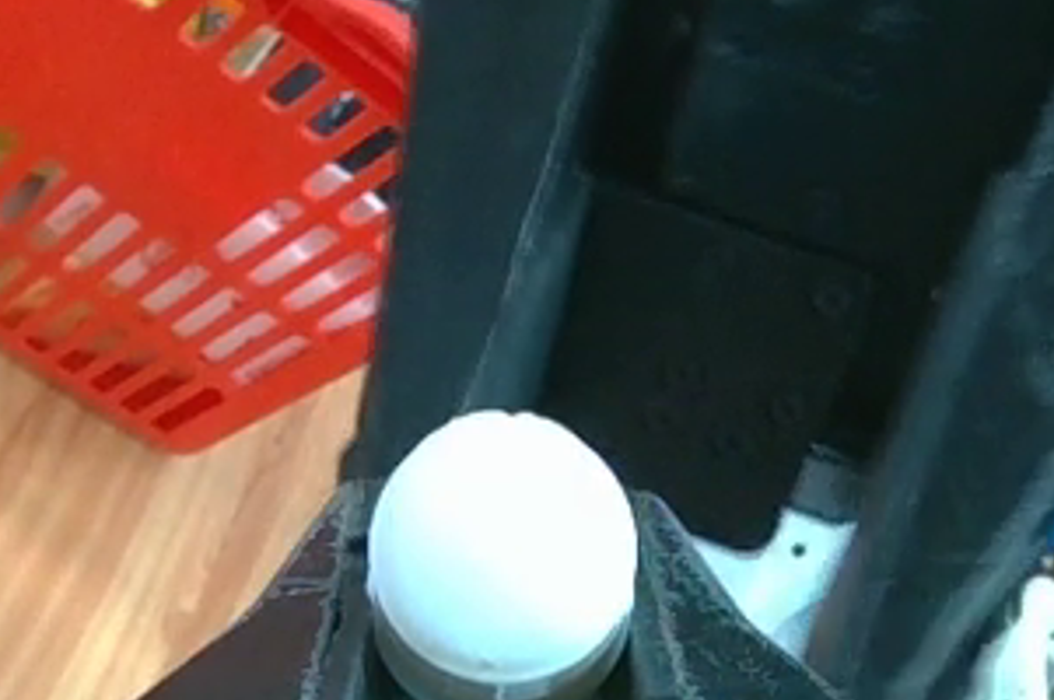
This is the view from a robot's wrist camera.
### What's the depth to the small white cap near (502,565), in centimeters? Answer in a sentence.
Measured from the camera, the small white cap near (502,565) is 9.5 cm away.

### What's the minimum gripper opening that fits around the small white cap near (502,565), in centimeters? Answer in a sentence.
The real width of the small white cap near (502,565) is roughly 1.8 cm.

